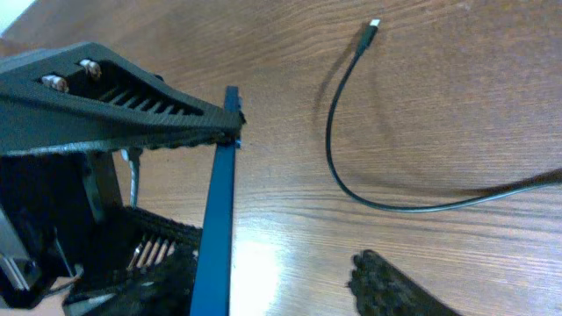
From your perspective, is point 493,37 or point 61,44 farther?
point 61,44

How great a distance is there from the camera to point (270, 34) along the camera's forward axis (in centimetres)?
29.4

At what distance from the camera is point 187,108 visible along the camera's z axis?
0.11 m

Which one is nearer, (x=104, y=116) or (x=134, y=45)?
(x=104, y=116)

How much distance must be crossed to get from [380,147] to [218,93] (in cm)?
20.0

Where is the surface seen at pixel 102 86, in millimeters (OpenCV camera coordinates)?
(-72, -29, 115)

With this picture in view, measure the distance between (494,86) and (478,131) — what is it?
3.3 centimetres

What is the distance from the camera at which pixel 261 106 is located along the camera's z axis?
0.31m

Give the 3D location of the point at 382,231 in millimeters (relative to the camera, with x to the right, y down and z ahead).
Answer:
(95, 68, 260)

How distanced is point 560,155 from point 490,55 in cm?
8.1

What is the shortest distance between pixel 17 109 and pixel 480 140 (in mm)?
260

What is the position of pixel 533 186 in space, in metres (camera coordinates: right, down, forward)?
(0.178, 0.021, 0.197)

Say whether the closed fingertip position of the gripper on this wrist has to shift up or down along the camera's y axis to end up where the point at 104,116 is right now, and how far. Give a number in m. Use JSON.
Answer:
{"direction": "up", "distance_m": 0.048}

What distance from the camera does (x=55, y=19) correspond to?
53.7 centimetres

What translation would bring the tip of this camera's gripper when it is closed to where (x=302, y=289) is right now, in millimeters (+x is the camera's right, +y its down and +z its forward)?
(27, 114, 225)

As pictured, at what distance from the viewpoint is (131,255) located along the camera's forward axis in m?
0.15

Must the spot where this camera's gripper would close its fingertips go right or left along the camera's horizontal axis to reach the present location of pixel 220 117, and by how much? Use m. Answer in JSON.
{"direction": "left", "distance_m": 0.022}

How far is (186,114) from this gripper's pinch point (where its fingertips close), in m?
0.07

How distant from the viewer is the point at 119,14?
1.398 ft

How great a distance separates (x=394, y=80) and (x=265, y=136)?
0.14 meters

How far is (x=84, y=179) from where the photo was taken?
14.5 centimetres

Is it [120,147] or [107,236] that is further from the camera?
[107,236]

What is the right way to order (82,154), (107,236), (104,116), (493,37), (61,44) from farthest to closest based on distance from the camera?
(61,44) > (493,37) > (107,236) > (82,154) > (104,116)

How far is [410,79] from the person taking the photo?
0.23 meters

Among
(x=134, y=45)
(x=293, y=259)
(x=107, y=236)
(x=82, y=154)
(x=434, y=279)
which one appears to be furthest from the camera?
(x=134, y=45)

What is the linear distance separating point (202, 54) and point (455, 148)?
289mm

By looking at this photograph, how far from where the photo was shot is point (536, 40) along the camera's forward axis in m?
0.19
